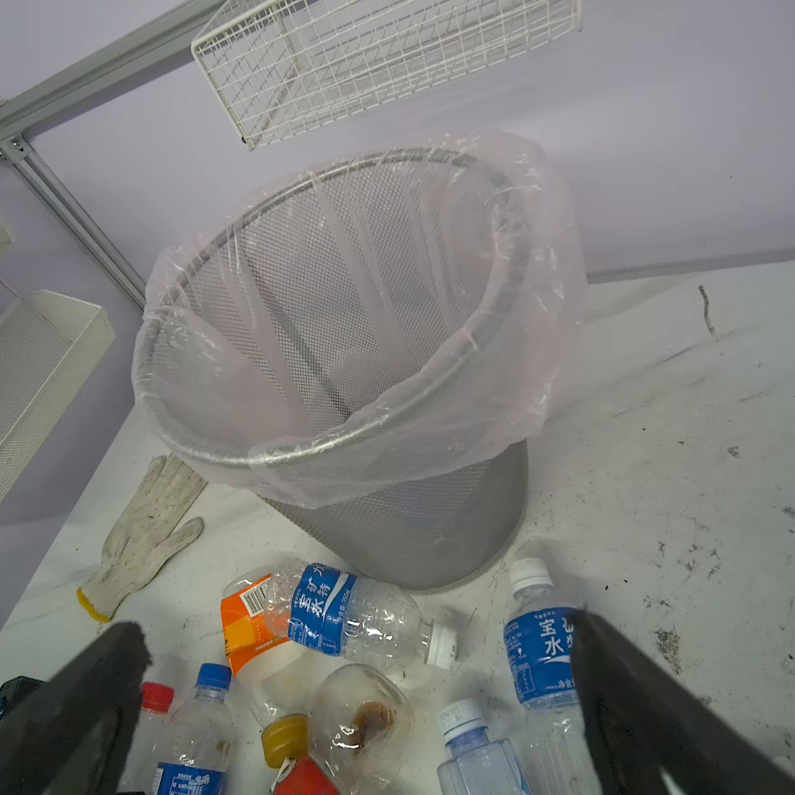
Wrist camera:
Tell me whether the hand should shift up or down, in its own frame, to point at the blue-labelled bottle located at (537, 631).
down
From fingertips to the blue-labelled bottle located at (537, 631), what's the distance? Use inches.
11.1 inches
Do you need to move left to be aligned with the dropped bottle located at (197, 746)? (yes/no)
yes
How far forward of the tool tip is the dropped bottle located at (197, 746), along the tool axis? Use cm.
14.0 centimetres
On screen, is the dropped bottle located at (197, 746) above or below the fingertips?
below
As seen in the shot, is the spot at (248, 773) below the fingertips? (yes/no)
yes
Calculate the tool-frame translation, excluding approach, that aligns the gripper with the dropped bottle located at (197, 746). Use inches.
4.8 inches to the left; 12.7 inches down
